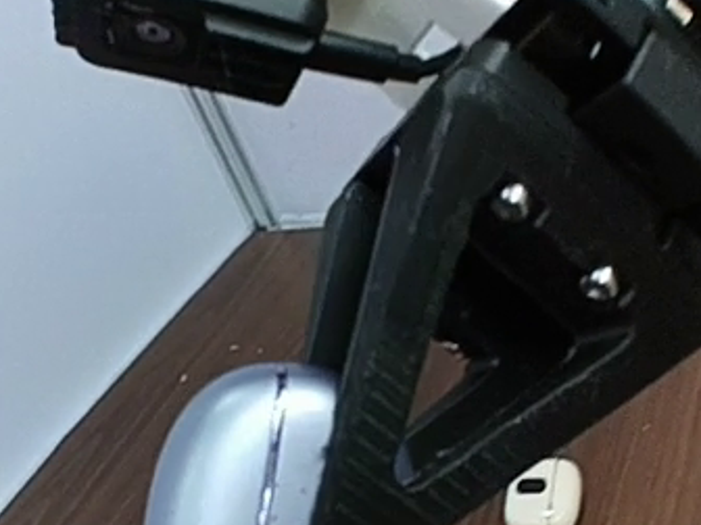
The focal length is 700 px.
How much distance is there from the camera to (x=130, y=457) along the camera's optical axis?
588 mm

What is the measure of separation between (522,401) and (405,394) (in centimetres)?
2.3

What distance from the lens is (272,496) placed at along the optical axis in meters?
0.107

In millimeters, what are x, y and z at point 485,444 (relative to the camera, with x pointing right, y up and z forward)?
(23, -30, 112)

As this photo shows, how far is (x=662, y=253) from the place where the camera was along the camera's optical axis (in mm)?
116

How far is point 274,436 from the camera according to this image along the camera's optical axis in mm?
110

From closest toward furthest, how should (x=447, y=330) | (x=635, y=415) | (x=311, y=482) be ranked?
(x=311, y=482), (x=447, y=330), (x=635, y=415)

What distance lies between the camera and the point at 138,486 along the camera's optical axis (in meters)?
0.549

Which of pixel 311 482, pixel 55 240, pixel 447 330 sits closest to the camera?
pixel 311 482

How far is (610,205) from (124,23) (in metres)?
0.098

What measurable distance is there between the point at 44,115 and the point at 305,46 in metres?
0.651

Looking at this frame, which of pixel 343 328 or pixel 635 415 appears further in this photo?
pixel 635 415

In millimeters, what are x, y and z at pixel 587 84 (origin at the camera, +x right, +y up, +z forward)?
(42, 32, 118)

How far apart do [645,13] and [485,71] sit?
32mm

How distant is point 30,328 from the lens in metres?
0.661

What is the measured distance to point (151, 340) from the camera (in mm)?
758

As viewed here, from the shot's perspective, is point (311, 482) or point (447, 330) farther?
point (447, 330)

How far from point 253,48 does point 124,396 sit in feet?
2.005

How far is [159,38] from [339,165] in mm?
717

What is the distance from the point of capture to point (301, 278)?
753mm

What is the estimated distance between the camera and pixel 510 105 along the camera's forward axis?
112mm

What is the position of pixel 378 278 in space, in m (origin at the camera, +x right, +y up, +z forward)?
(0.005, -0.003, 0.114)
